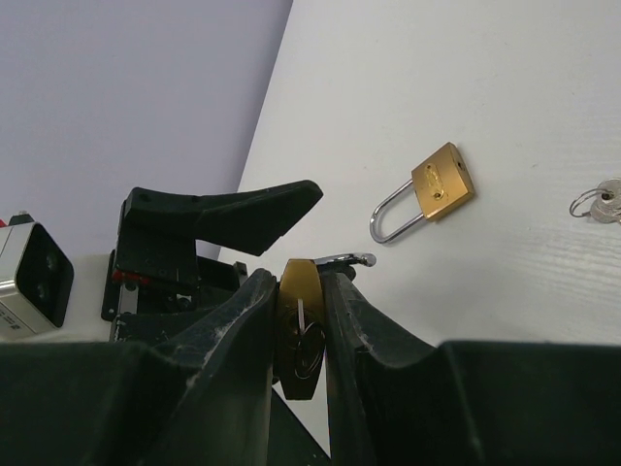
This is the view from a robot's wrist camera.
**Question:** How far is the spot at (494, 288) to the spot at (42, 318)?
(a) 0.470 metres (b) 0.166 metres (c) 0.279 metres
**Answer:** c

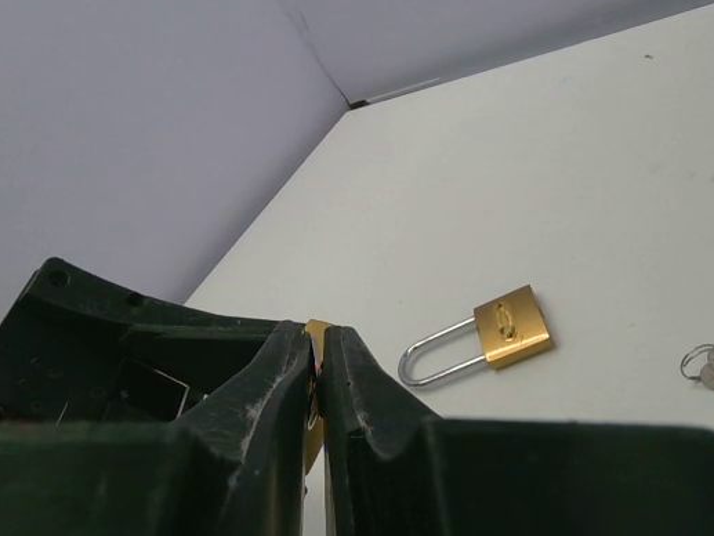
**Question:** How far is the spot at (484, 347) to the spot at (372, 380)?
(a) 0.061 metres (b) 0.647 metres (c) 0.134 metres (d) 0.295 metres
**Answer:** d

